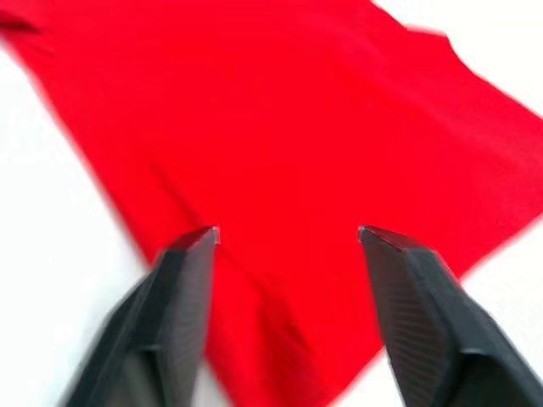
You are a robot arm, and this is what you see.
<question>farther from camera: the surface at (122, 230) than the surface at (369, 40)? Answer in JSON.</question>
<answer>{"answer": false}</answer>
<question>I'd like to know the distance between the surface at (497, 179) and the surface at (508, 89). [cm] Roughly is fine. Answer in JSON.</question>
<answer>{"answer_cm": 9}</answer>
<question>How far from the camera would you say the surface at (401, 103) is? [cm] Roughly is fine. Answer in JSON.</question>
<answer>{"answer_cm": 23}</answer>
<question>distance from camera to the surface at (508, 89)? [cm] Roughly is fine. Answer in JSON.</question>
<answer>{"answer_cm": 25}</answer>
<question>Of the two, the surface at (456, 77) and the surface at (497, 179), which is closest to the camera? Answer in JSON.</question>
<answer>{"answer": "surface at (497, 179)"}</answer>
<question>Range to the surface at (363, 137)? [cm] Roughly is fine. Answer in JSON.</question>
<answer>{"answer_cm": 21}</answer>
